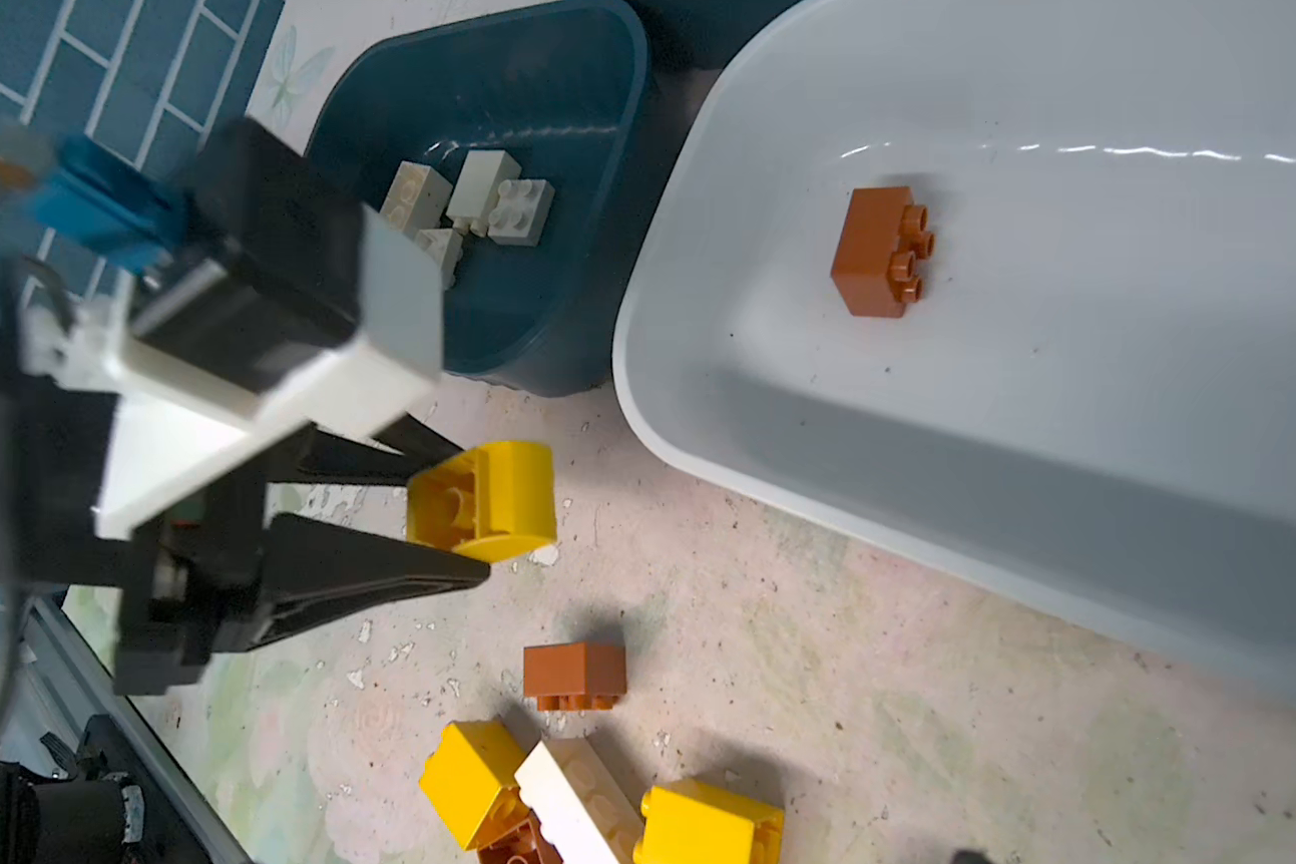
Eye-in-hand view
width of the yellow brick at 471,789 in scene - 4cm
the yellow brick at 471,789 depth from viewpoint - 28cm
